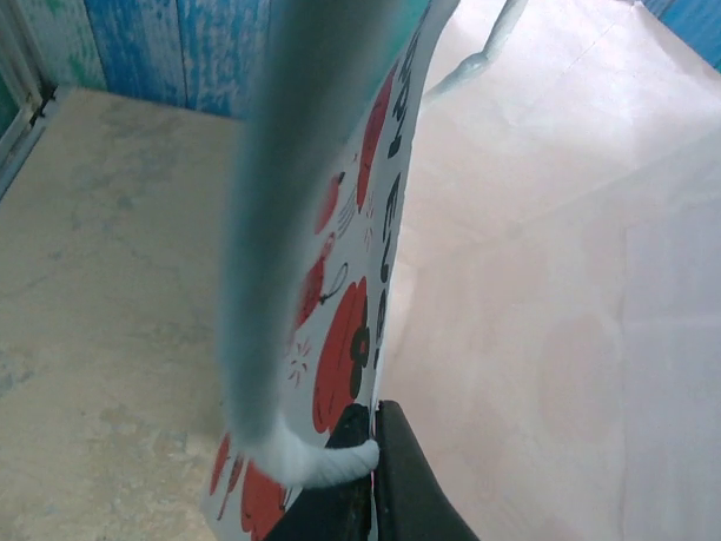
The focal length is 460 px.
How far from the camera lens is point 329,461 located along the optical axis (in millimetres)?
69

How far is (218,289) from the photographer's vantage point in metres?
0.455

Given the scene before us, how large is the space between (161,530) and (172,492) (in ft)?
0.089

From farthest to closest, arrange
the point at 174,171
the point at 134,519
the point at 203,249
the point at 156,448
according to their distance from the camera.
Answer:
the point at 174,171, the point at 203,249, the point at 156,448, the point at 134,519

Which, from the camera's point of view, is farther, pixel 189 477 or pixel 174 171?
pixel 174 171

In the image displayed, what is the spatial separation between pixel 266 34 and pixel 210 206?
7.70 inches

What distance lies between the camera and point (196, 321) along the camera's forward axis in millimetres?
436

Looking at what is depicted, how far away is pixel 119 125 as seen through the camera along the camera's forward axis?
0.528 m

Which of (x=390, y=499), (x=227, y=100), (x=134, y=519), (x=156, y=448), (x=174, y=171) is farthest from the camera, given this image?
(x=227, y=100)

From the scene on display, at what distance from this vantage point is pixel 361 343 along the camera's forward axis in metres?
0.107

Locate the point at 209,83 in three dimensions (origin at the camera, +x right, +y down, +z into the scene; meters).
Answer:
(-0.181, -0.224, 0.549)

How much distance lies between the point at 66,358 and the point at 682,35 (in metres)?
0.667

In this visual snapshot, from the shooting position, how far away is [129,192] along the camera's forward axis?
1.599ft

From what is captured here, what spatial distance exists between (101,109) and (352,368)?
562 millimetres

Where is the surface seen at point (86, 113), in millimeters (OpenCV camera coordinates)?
(-314, -180, 526)

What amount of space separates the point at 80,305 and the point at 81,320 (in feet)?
0.047

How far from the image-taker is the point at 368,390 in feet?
0.312

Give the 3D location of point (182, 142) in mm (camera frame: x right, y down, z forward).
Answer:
(-208, -149, 535)

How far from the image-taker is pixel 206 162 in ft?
1.734

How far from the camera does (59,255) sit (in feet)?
1.438

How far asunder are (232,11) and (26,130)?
272mm

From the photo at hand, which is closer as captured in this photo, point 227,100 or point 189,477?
point 189,477
